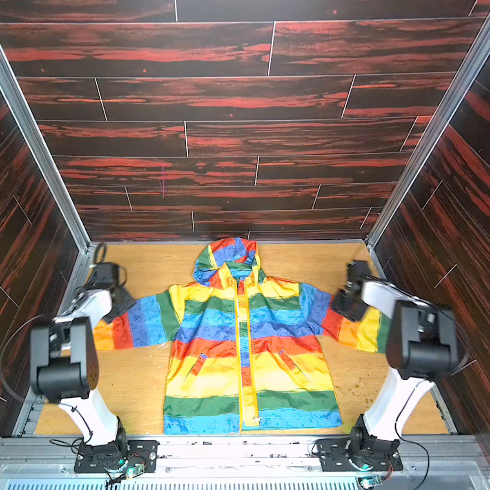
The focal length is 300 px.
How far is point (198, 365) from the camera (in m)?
0.903
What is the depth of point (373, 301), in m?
0.703
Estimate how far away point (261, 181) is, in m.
1.016
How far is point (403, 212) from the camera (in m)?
1.059
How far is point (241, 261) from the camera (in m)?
1.140
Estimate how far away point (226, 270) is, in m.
1.087
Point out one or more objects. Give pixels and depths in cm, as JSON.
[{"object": "aluminium front rail", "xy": [471, 463], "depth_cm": 74.6}]
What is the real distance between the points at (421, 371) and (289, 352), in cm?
42.7
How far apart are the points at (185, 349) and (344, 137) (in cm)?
80.9
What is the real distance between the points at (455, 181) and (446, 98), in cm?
22.9
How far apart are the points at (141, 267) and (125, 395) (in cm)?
49.2
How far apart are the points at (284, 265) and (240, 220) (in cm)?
24.3
